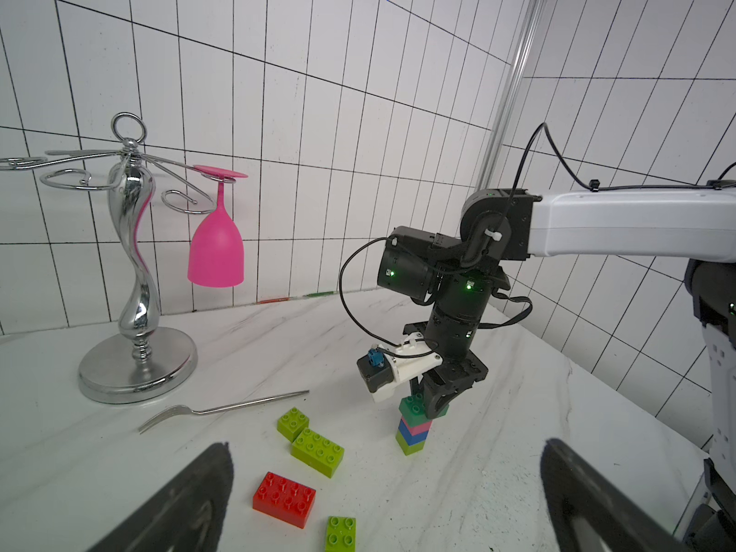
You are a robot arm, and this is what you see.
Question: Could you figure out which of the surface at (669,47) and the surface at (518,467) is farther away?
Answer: the surface at (669,47)

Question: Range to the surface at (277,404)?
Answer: roughly 47 centimeters

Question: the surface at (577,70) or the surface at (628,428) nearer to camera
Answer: the surface at (628,428)

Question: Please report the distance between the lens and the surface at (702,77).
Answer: roughly 57 centimeters

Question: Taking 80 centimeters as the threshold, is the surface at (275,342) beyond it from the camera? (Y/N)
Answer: N

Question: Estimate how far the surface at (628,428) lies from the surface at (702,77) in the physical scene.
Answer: roughly 65 centimeters

